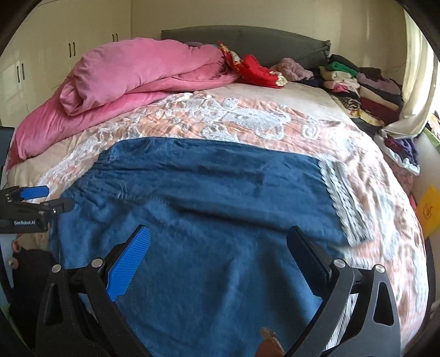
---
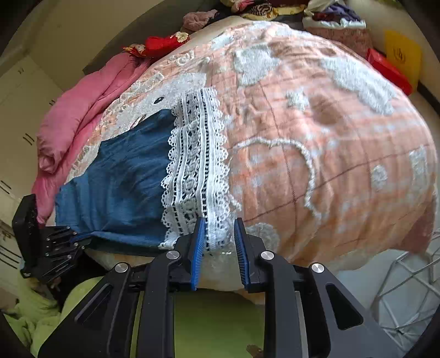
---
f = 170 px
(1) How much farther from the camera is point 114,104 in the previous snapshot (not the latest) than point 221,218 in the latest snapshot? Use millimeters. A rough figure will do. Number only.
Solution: 351
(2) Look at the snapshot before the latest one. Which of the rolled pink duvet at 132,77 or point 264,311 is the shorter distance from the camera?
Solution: point 264,311
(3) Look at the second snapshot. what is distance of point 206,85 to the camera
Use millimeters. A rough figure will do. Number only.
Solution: 258
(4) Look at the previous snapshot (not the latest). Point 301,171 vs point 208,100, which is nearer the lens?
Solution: point 301,171
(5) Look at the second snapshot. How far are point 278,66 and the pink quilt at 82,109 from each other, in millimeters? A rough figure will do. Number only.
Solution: 832
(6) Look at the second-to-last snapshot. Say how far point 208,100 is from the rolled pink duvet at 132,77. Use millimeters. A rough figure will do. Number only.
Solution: 274
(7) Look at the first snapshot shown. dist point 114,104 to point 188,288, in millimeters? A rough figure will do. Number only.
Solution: 632
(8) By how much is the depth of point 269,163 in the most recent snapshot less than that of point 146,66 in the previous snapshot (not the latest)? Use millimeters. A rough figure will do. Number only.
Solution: 290
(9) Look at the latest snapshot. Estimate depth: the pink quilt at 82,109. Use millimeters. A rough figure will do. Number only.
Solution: 552
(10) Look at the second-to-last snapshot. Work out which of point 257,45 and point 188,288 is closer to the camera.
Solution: point 188,288
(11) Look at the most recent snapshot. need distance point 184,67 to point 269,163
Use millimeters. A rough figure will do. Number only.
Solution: 432
